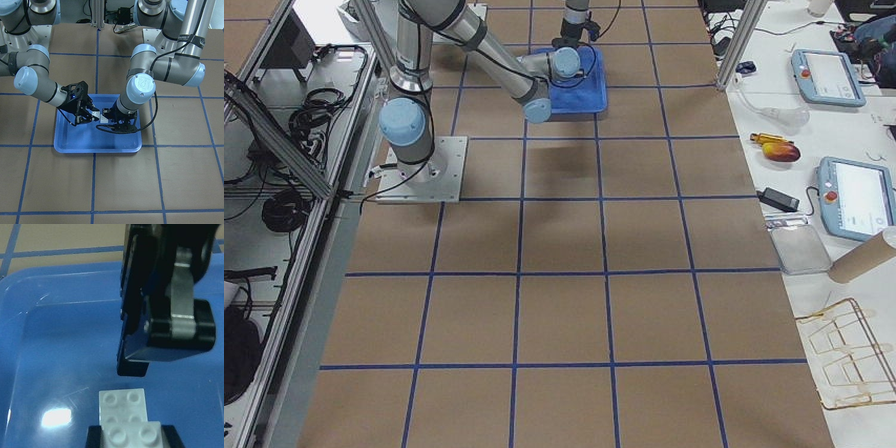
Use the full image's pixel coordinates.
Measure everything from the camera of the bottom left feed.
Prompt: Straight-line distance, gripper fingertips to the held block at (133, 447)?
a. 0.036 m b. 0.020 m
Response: b

